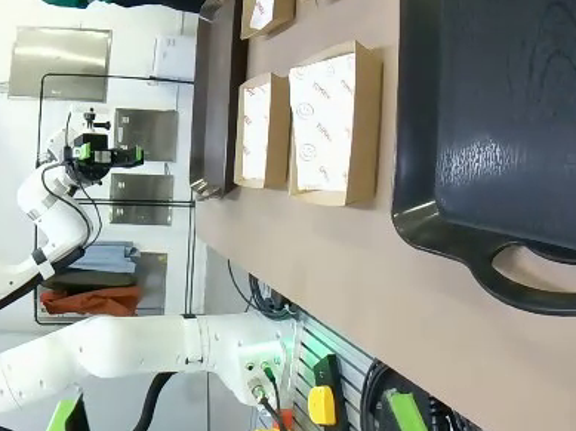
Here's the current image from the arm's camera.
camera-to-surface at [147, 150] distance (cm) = 445
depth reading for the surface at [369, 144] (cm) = 46
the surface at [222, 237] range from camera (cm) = 92
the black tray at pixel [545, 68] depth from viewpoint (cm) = 28
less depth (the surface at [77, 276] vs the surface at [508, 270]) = surface at [508, 270]
